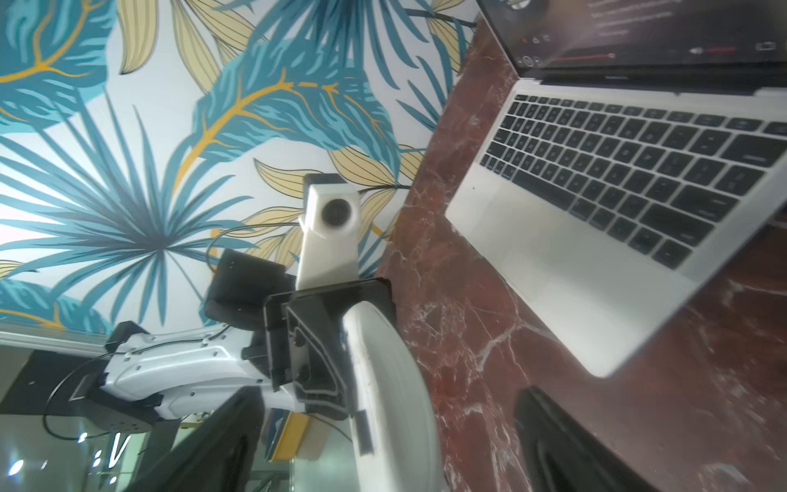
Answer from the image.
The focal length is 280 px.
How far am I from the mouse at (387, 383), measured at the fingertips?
0.022m
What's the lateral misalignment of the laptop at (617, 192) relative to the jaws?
right: 0.202m
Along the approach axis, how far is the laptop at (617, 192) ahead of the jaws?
0.176m
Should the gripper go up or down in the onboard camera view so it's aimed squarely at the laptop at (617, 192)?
up
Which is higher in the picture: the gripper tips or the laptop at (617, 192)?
the laptop at (617, 192)
